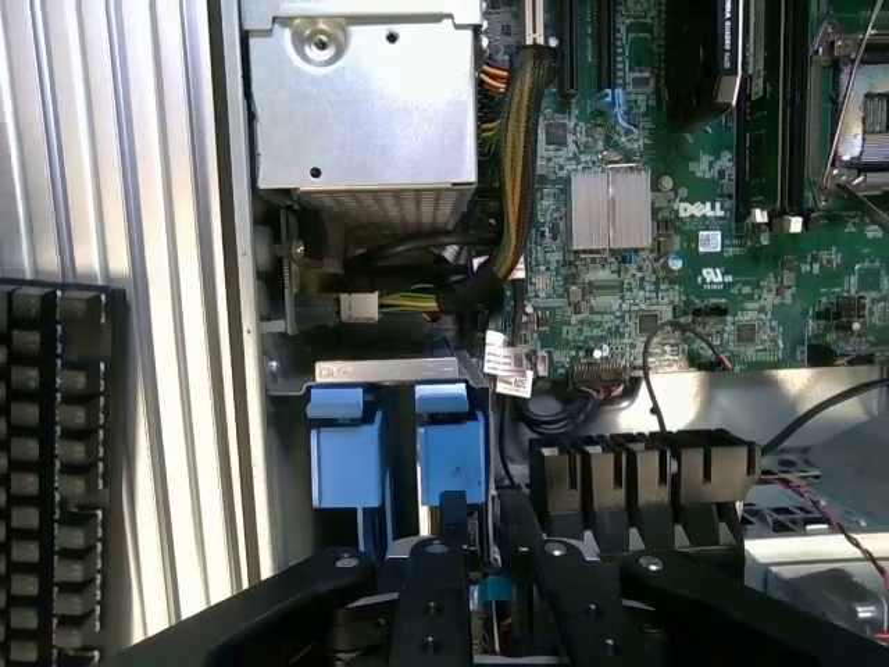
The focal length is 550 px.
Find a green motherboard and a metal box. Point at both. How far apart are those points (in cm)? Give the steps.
Green motherboard: at (785, 295), depth ≈ 31.5 cm
Metal box: at (363, 86), depth ≈ 15.3 cm
Offset across the image ≈ 22.6 cm
Depth offset = 31.5 - 15.3 = 16.2 cm
Straight-line distance = √(offset across the image² + depth offset²) = √(22.6² + 16.2²) = 27.8 cm
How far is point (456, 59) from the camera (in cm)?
15.3
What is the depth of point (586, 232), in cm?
29.9
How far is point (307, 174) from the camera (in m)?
0.155
